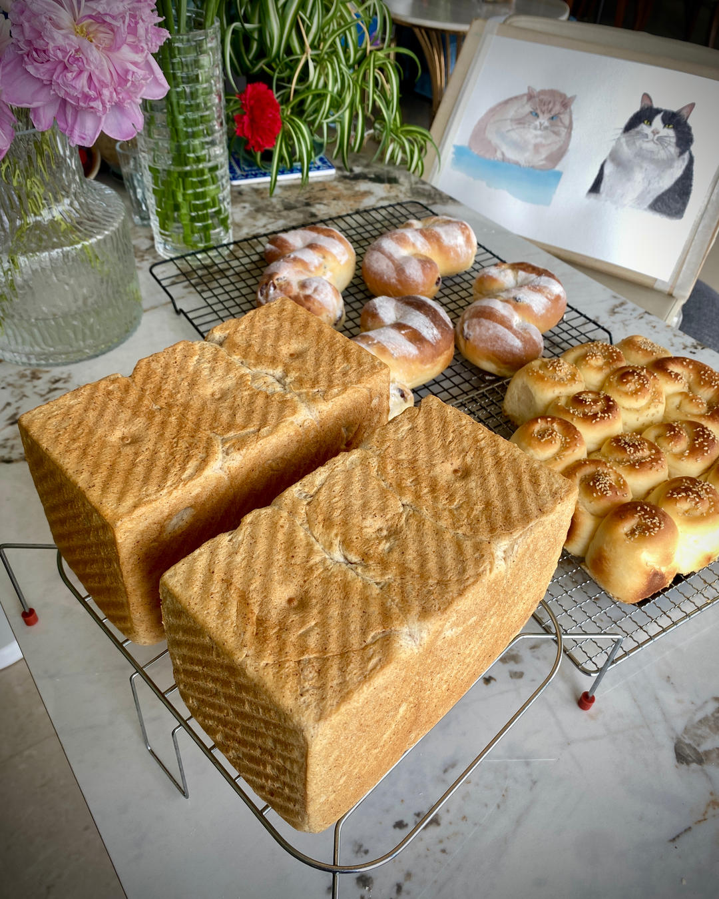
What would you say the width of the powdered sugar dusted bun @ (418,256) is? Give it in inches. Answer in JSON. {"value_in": 2.4}
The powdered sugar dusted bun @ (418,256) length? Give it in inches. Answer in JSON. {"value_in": 3.7}
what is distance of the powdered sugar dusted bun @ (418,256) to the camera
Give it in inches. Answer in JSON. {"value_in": 32.8}
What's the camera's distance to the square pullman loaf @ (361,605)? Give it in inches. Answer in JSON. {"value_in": 19.8}
